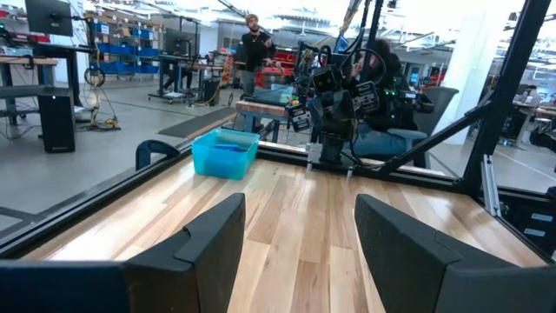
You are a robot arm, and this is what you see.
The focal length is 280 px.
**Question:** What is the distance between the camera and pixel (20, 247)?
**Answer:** That's 0.331 m.

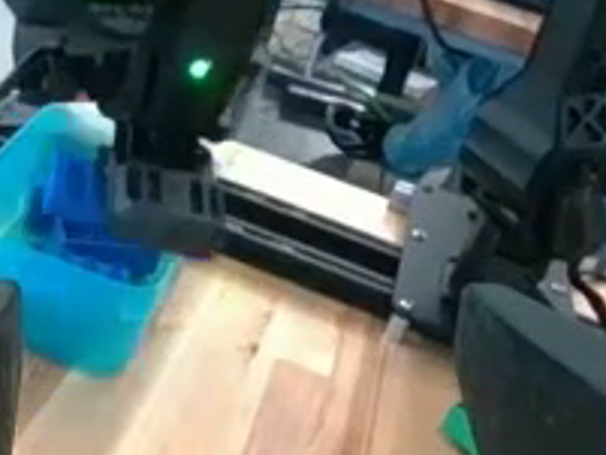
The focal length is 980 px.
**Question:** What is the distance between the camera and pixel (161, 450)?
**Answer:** That's 0.498 m.

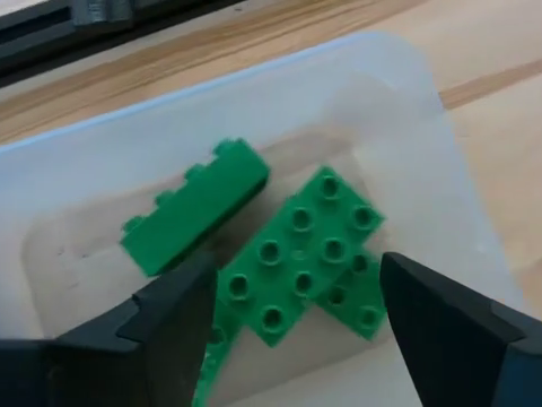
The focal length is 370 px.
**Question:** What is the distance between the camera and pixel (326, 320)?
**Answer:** That's 0.173 m.

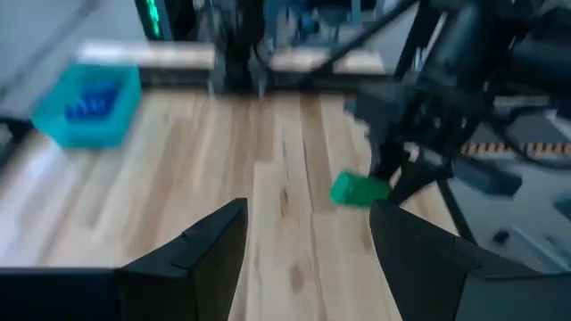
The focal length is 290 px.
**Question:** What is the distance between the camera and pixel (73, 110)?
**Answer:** That's 0.511 m.

